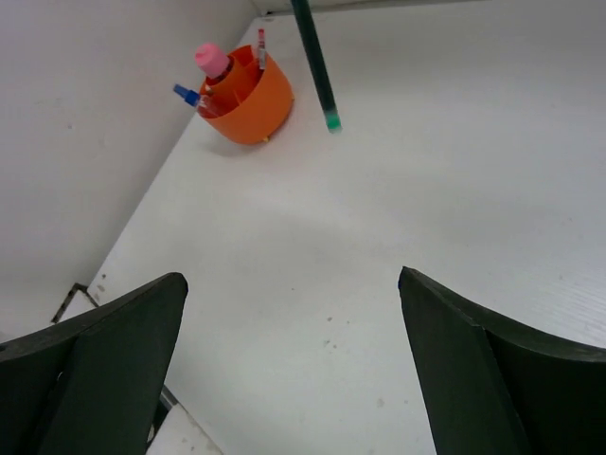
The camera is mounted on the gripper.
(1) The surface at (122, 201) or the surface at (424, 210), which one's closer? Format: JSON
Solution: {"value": "surface at (424, 210)"}
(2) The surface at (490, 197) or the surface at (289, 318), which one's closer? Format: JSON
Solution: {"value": "surface at (490, 197)"}
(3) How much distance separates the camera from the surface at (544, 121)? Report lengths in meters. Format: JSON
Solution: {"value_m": 0.409}
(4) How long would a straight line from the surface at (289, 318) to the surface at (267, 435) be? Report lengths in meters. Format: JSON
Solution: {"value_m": 0.137}
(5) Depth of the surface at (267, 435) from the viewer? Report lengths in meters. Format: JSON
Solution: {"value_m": 0.432}
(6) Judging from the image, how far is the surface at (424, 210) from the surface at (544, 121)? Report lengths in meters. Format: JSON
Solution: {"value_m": 0.161}
